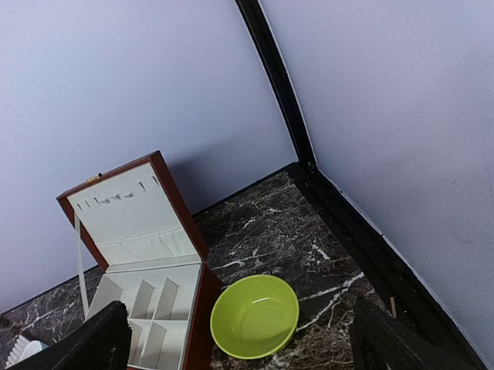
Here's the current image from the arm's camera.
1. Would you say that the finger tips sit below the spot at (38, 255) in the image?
Yes.
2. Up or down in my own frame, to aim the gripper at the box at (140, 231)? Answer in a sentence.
To aim directly at the box at (140, 231), the end effector must shift, in its own frame, down.
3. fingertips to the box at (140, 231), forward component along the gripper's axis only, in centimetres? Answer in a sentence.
Along the gripper's pointing direction, the box at (140, 231) lies ahead of the fingertips by 26.3 cm.
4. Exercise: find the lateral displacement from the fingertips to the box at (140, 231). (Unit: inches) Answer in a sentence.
The off-center distance of the box at (140, 231) from the gripper centerline is 6.3 in left.
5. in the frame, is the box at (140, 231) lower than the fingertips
No.
